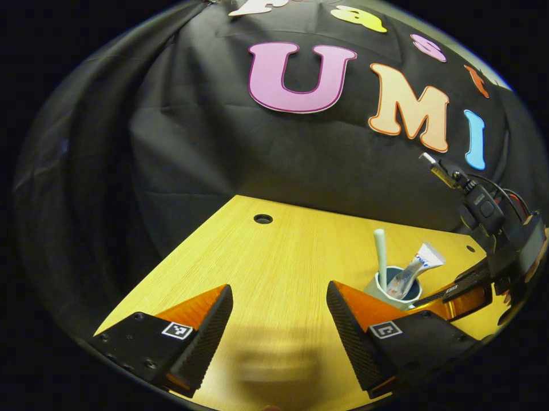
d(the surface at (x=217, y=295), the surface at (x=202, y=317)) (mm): 31
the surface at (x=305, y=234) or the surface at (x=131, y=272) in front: surface at (x=305, y=234)
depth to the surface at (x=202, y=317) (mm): 85
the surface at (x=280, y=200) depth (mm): 617
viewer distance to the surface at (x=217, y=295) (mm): 116
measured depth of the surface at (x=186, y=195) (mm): 612
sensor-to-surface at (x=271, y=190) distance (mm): 603
